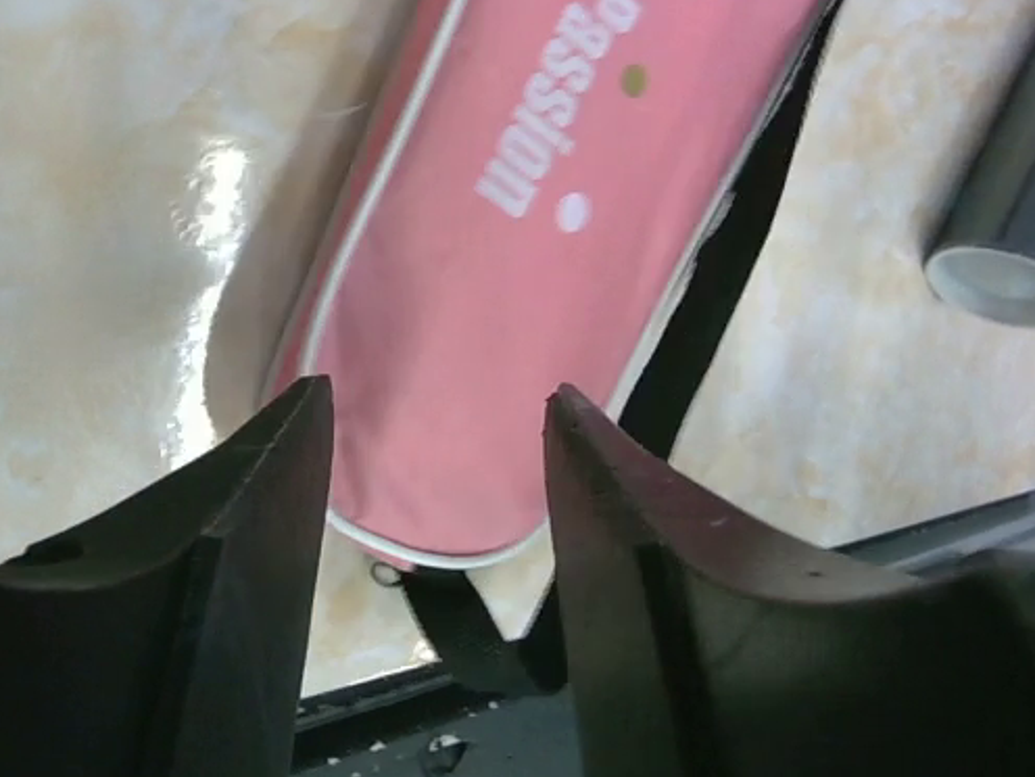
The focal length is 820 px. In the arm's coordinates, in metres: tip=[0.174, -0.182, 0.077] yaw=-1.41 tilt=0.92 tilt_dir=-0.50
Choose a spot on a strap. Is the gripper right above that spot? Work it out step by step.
Strap: at (447, 606)
Going straight down, the gripper lands at: (305, 353)
Gap right in the picture ≈ 0.036 m
Gap up in the picture ≈ -0.074 m
Picture right, in the arm's axes = (cos(yaw), sin(yaw)) = (cos(-1.41), sin(-1.41)) = (0.160, -0.987)
Picture up, in the arm's axes = (-sin(yaw), cos(yaw)) = (0.987, 0.160)
Move = gap right · picture right + gap up · picture up = 0.036 · (0.160, -0.987) + (-0.074) · (0.987, 0.160) = (-0.067, -0.047) m
Goal = tip + move = (0.174, -0.182) + (-0.067, -0.047) = (0.107, -0.229) m
Length of the move = √((-0.067)² + (-0.047)²) = 0.082 m
Lined up (within 0.02 m)? 0.082 ≥ 0.02, so no
